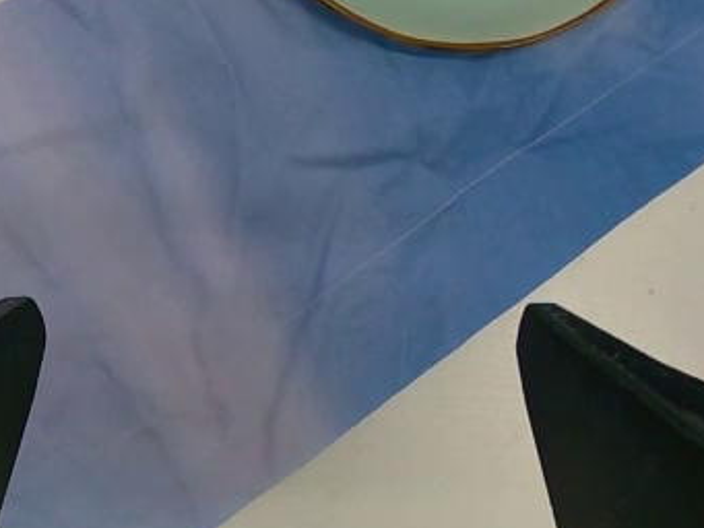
Between pixel column 288, row 324 and pixel column 665, row 314, the one closer to the camera is pixel column 288, row 324.
From the lens, pixel column 562, row 143 is about 315 millimetres away.
A straight line from pixel column 288, row 324 to pixel column 665, row 314 would be 163 millimetres long.
Pixel column 618, row 91 is at a depth of 318 millimetres.
Of pixel column 482, row 430 and pixel column 193, row 15, the camera is farther from pixel column 482, row 430.
The camera is separated from pixel column 1, row 31 by 248 millimetres.
